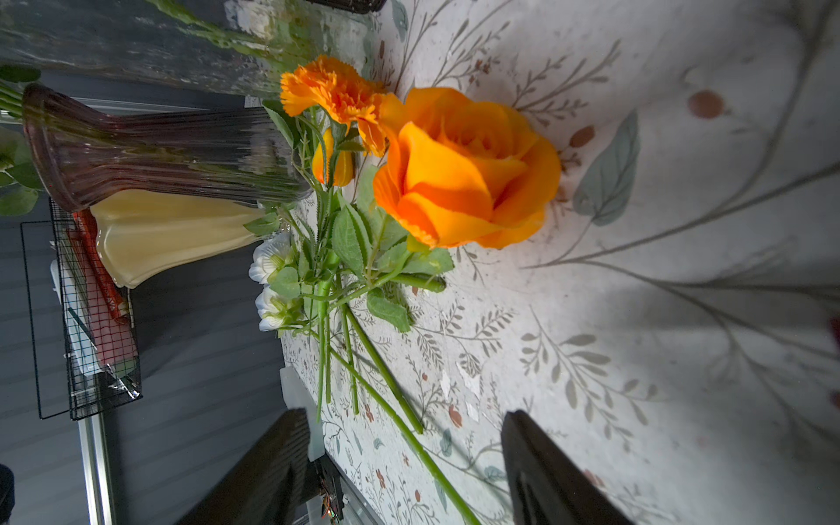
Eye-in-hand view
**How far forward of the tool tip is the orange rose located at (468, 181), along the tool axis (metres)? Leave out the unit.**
0.029

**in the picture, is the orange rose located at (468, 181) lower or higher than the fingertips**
higher

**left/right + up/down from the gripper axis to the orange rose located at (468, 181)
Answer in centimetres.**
1.8 right, 6.7 up

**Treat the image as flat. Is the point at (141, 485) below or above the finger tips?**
below

